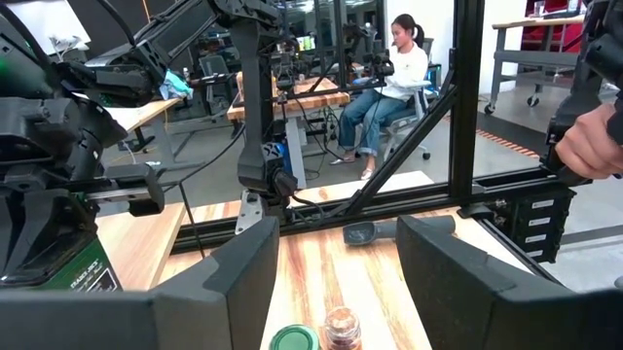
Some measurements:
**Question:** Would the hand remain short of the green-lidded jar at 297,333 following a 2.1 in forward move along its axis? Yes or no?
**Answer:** yes

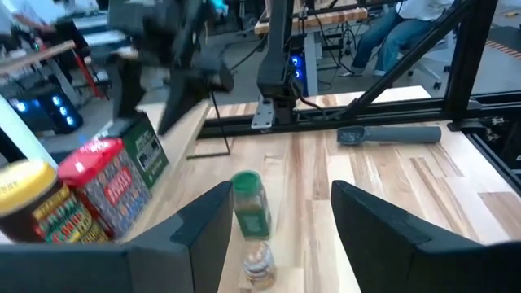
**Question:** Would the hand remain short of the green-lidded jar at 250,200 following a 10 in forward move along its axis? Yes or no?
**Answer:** no

